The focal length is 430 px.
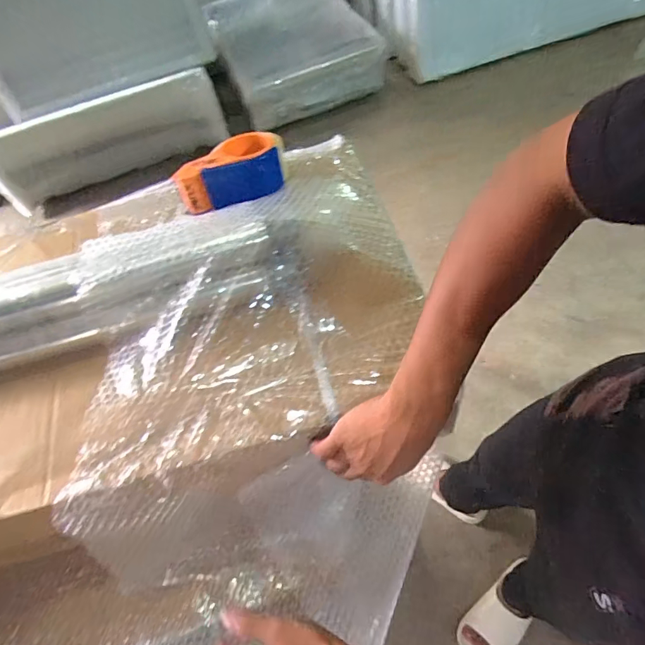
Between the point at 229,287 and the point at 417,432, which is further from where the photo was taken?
the point at 229,287

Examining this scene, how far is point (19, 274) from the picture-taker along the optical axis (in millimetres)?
561

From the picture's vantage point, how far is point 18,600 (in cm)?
59.5

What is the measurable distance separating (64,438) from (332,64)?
258.7 cm

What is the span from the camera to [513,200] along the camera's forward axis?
32.5 cm

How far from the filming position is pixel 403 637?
116.4cm

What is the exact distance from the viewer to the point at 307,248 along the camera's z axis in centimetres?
52.8

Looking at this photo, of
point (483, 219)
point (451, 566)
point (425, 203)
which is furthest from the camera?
point (425, 203)

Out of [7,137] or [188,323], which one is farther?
[7,137]

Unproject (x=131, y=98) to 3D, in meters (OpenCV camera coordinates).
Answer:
(-1.052, -1.229, 2.364)

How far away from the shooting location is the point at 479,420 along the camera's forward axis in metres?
1.460

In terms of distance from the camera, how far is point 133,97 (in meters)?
2.347

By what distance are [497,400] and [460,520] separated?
1.378 feet

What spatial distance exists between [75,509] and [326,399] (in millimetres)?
283

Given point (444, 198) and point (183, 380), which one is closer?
point (183, 380)

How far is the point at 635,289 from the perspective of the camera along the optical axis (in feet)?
5.121

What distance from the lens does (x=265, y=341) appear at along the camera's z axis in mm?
516

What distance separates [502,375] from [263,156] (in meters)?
1.211

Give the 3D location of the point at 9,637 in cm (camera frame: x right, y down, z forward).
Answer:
(-41.1, 41.4, 56.6)

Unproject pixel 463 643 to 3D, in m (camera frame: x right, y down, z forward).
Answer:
(0.369, 0.838, 1.123)

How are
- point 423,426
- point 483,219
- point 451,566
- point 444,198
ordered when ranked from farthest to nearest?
1. point 444,198
2. point 451,566
3. point 423,426
4. point 483,219

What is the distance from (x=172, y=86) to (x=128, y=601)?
2515 mm

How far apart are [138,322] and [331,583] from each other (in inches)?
16.46
